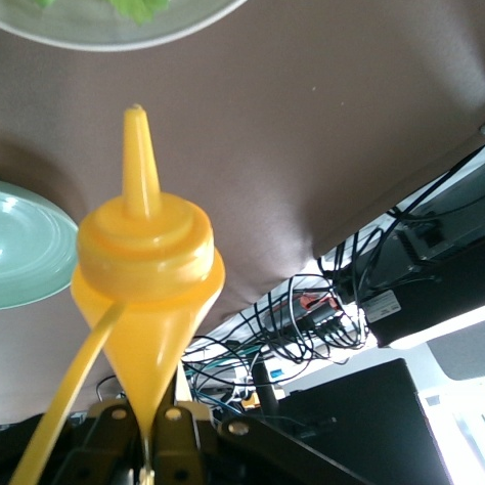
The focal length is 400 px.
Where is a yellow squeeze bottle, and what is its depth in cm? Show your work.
Location: (148, 257)
Endpoints: (79, 260), (206, 311)
Span in pixels = sqrt((206 - 79)^2 + (311 - 260)^2) = 137 px
Actual span: about 4.0 cm
Distance from the camera = focal length * actual span / span in pixels = 400 * 4.0 / 137 = 11.7 cm
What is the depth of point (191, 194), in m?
0.36
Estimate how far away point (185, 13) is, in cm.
19.8
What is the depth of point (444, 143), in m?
0.38
